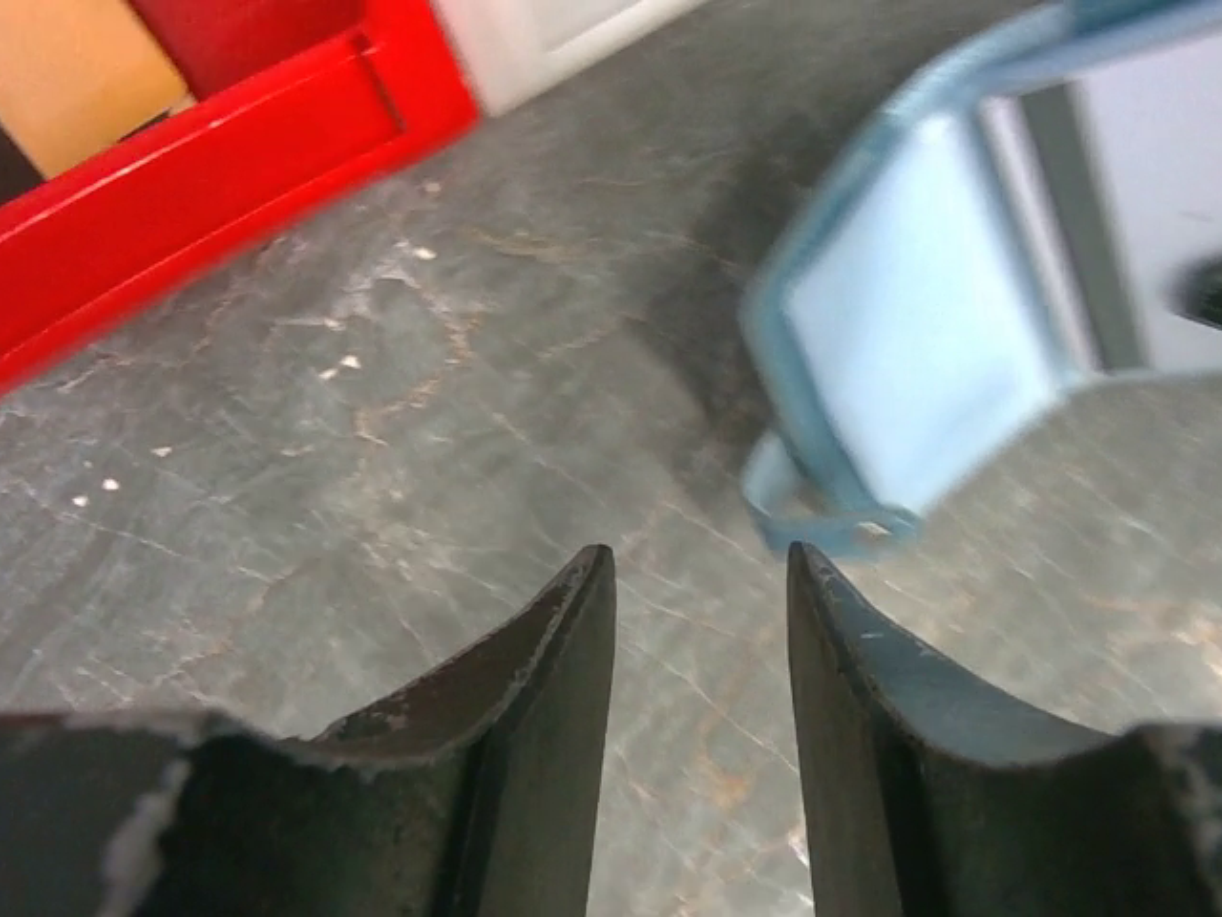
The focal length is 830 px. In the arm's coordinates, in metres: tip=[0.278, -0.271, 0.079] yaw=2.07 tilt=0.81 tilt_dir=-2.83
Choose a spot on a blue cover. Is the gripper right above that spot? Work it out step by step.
Blue cover: pixel (913, 381)
Going straight down, the gripper lands at: (649, 509)
Gap right in the image ≈ 0.062 m
Gap up in the image ≈ 0.034 m
Image right, in the arm's axes = (cos(yaw), sin(yaw)) = (cos(2.07), sin(2.07)) = (-0.479, 0.878)
Image up, in the arm's axes = (-sin(yaw), cos(yaw)) = (-0.878, -0.479)
Move = gap right × image right + gap up × image up = 0.062 × (-0.479, 0.878) + 0.034 × (-0.878, -0.479) = (-0.060, 0.038) m
Target = tip + move = (0.278, -0.271) + (-0.060, 0.038) = (0.218, -0.233) m
Length of the move = √((-0.060)² + 0.038²) = 0.071 m
Lined up (within 0.02 m)? 0.071 ≥ 0.02, so no
